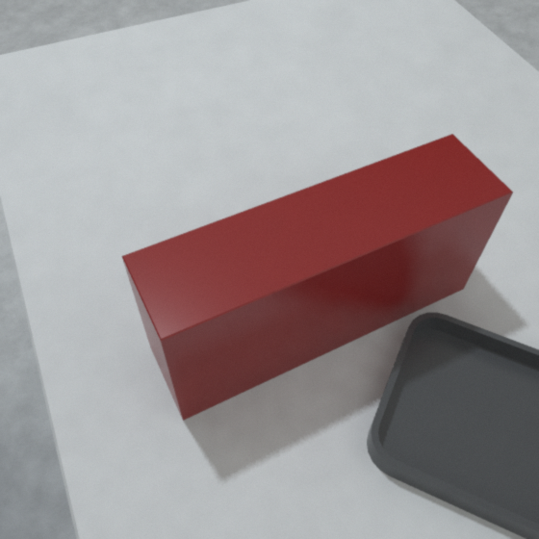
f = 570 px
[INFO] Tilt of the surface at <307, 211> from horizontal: 0°
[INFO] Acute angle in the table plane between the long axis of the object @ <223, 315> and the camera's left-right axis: 27°
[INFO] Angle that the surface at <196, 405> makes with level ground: 90°
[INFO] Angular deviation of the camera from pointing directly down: 36°
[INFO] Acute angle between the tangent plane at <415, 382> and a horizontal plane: 0°
